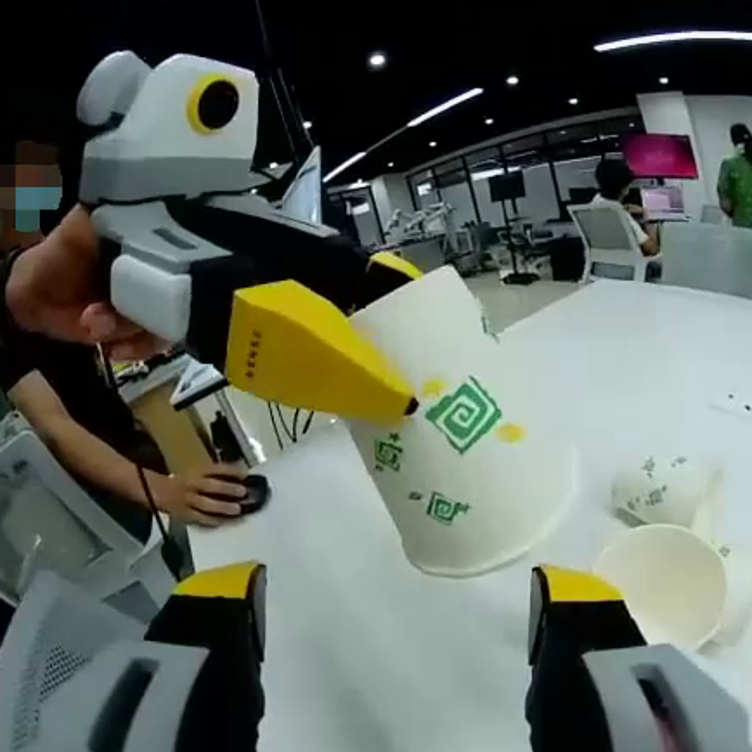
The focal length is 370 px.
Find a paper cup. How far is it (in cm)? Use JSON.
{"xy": [475, 484], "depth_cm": 9.4}
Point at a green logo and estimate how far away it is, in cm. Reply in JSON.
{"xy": [465, 414], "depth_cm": 9.3}
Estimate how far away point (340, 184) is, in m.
5.166
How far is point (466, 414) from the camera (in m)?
0.093
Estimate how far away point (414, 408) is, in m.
0.087
